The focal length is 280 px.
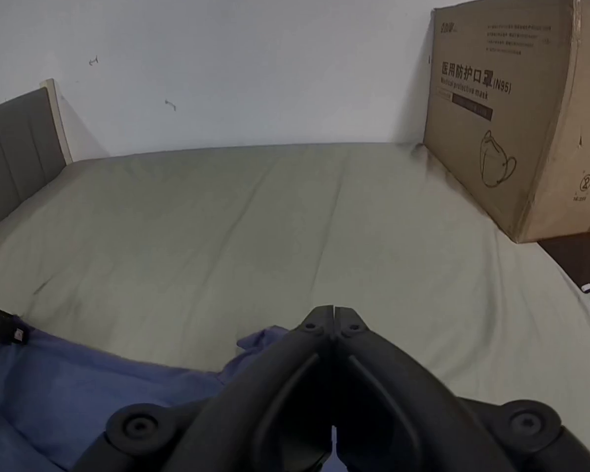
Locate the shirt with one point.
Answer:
(74, 376)

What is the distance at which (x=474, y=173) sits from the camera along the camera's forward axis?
0.591 meters

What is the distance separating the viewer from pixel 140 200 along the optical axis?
0.655 metres

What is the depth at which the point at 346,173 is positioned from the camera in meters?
0.720

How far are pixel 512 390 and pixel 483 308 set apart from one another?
13.4 cm

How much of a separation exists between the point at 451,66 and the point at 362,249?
2.042 feet

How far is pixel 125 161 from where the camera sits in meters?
0.913

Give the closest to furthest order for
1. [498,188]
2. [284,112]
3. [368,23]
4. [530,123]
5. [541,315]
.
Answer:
[541,315] → [530,123] → [498,188] → [368,23] → [284,112]

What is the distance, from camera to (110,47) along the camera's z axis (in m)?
0.738

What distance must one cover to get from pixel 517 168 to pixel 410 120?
1.773 feet

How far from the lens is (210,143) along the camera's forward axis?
0.966 m

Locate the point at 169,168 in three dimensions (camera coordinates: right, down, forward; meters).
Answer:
(-0.398, -0.198, 0.815)

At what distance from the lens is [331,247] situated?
480mm

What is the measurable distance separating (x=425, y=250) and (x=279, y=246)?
25.5 centimetres

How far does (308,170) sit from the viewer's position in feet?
2.434

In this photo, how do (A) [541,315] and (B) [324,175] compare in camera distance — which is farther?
(B) [324,175]

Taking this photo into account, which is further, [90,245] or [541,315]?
[90,245]

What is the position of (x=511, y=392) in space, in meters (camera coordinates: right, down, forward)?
(0.241, 0.199, 0.233)
